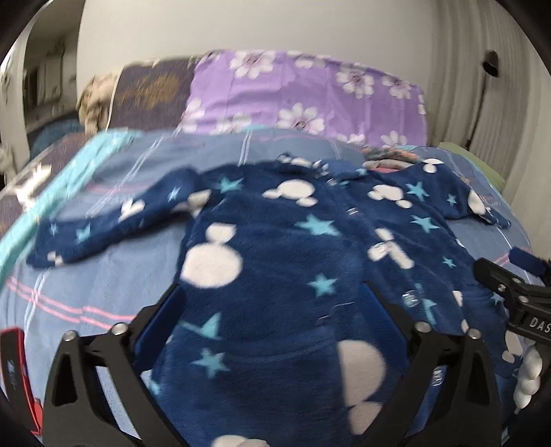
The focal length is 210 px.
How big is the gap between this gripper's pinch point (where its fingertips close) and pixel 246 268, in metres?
0.078

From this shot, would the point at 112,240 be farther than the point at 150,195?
No

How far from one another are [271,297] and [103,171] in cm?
56.4

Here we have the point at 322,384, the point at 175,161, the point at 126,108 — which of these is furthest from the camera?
the point at 126,108

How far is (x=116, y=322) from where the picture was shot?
16.0 centimetres

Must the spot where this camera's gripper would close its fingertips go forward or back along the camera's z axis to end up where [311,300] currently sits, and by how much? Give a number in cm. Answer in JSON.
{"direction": "forward", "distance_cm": 5.1}

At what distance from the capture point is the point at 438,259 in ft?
0.760

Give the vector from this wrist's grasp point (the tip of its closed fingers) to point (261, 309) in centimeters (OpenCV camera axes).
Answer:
(-0.9, 3.8, 4.0)

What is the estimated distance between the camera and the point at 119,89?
0.802 m

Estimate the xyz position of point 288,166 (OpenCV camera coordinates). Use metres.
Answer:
(0.030, -0.110, 0.393)

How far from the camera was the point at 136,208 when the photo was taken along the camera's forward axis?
296 mm

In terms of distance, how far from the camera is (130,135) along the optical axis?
567 mm

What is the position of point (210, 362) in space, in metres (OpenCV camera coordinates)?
(-0.046, 0.102, 0.127)

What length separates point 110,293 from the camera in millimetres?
185

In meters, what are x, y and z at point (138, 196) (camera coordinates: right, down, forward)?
(-0.237, -0.049, 0.321)

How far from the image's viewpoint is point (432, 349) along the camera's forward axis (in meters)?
0.048

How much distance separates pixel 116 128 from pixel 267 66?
35.53 inches

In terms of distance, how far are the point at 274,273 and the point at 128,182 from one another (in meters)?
0.467

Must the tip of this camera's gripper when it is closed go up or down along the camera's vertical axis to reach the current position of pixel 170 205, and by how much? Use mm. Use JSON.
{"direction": "up", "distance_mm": 59}

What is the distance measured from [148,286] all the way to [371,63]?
5.039ft

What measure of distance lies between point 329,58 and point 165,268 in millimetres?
1294

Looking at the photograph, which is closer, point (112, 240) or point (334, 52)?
point (112, 240)

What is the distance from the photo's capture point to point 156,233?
262 millimetres

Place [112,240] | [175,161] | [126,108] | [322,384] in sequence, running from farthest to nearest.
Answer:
[126,108], [175,161], [112,240], [322,384]

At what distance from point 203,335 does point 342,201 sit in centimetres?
27.1

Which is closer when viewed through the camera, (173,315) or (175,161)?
(173,315)

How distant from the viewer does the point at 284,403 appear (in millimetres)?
106
